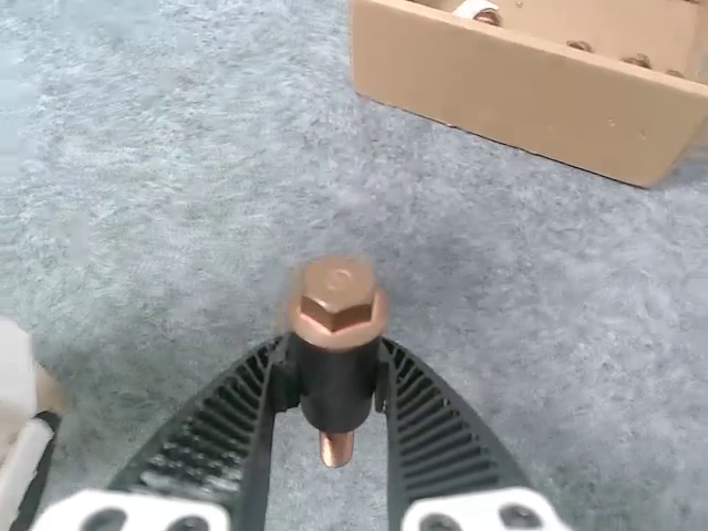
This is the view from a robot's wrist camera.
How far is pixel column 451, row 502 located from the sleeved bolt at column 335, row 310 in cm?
~4.5 cm
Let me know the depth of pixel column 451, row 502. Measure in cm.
~7.6 cm
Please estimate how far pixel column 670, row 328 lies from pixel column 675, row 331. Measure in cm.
~0.2 cm
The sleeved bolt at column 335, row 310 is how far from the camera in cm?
~10.7 cm
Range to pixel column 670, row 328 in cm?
~23.9 cm
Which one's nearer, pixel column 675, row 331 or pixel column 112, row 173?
pixel column 675, row 331
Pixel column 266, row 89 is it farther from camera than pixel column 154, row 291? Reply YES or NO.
YES
